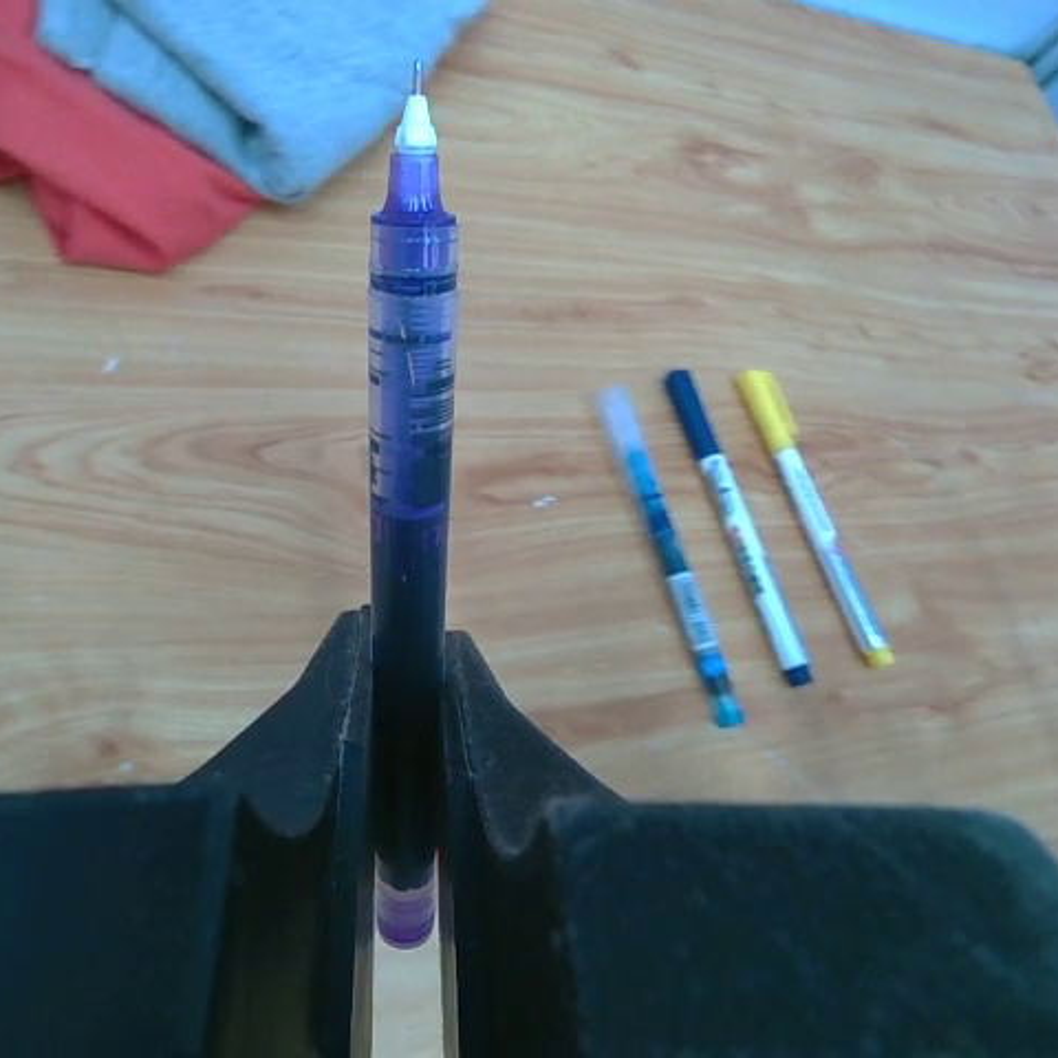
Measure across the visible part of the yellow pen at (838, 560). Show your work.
Actual span ≈ 14.0 cm
Edge pixels: (751, 371), (887, 665)
Span in pixels = √((887 - 751)² + (665 - 371)²) = 324 px
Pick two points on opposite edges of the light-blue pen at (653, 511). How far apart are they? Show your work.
Actual span ≈ 14.0 cm
Edge pixels: (608, 389), (732, 726)
Span in pixels = √((732 - 608)² + (726 - 389)²) = 359 px
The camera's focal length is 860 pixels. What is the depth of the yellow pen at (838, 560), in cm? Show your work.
Distance = focal length × actual span / span in pixels = 860 × 14.0 / 324 = 37.2 cm
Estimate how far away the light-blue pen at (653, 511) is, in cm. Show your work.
Distance = focal length × actual span / span in pixels = 860 × 14.0 / 359 = 33.5 cm
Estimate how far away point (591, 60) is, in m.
0.458
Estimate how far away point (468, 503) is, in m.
0.321
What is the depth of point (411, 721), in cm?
11.1
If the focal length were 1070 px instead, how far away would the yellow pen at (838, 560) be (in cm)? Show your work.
Distance = focal length × actual span / span in pixels = 1070 × 14.0 / 324 = 46.2 cm
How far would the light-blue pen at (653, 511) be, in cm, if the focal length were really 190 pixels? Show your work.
Distance = focal length × actual span / span in pixels = 190 × 14.0 / 359 = 7.4 cm
